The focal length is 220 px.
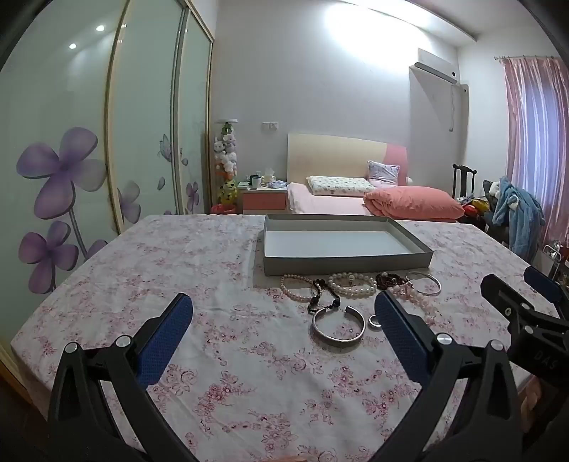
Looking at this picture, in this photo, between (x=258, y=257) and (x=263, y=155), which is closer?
(x=258, y=257)

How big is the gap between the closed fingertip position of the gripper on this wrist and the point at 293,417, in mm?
128

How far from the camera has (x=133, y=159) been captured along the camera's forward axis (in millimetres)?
951

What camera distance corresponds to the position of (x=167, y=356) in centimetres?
7.2

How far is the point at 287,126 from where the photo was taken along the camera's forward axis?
2.22m

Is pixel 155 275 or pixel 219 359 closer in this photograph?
pixel 219 359

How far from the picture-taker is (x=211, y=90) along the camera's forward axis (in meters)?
2.00

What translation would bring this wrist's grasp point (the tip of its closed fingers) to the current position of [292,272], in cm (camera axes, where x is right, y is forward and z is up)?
(1.5, 21.5, -3.1)

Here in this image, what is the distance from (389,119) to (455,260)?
247.4cm

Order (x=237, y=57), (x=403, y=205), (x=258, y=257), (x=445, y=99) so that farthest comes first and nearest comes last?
(x=445, y=99) > (x=237, y=57) > (x=403, y=205) > (x=258, y=257)

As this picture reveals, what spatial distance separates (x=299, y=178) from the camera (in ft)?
7.79

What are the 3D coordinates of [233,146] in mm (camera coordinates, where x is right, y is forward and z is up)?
(-522, 2113, 867)

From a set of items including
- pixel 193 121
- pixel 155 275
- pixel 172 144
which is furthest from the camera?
pixel 193 121

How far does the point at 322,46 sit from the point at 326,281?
2708 millimetres

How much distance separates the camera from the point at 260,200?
217.3 cm

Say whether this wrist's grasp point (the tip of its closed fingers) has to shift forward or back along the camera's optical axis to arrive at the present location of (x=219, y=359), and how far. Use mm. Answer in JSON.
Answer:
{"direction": "forward", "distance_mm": 66}

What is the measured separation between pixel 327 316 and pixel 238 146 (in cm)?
233.5

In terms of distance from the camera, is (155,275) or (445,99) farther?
(445,99)

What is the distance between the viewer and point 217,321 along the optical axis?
0.809ft

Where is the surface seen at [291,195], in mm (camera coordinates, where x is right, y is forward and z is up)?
(76, 2061, 333)

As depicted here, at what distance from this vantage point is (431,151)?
7.720 feet

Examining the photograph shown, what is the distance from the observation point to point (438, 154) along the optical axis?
93.18 inches

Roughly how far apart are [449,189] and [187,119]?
136.16 inches

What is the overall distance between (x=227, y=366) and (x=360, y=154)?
2.52 meters

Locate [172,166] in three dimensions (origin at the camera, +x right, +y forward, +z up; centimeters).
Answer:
(-84.5, 146.5, 48.9)

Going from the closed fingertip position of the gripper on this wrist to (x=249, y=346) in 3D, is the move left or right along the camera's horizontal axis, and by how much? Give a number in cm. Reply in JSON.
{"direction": "left", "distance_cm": 3.8}

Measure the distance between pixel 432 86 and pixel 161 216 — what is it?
3.42 meters
